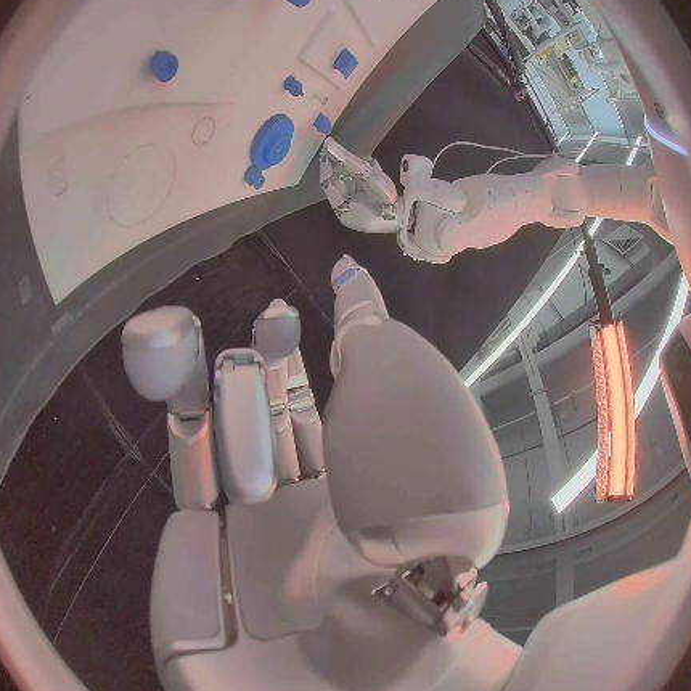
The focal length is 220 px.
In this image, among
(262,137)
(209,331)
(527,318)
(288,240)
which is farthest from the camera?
(527,318)

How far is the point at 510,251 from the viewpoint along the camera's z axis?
91.6 cm

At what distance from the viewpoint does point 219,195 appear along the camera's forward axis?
205 millimetres

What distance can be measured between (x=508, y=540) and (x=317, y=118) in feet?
9.084

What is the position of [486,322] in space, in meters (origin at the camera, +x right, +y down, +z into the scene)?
(0.791, -0.106, 1.071)

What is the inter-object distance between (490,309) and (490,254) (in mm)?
255

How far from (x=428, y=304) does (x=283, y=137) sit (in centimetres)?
90.8

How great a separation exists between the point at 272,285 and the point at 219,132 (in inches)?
27.17

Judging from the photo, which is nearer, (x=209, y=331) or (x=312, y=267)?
(x=209, y=331)

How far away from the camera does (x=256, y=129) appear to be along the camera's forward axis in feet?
0.571

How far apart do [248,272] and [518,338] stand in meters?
2.789

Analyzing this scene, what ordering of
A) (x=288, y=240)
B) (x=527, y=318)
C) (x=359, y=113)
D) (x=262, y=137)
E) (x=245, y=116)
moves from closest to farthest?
(x=245, y=116), (x=262, y=137), (x=359, y=113), (x=288, y=240), (x=527, y=318)

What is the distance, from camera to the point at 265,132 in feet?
0.590

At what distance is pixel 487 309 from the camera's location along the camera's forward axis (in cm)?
103.9

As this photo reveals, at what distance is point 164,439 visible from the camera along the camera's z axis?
0.497 meters

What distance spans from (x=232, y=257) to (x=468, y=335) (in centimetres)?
117.2

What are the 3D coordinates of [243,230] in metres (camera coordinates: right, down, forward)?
(-0.176, -0.161, 0.331)

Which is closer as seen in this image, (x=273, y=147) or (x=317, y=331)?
(x=273, y=147)

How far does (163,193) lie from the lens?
5.08 inches

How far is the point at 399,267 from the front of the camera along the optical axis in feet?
2.928

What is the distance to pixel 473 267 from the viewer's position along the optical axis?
930 millimetres

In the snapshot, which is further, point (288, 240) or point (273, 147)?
point (288, 240)

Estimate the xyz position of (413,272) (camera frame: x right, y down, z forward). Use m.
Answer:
(0.301, -0.257, 0.907)
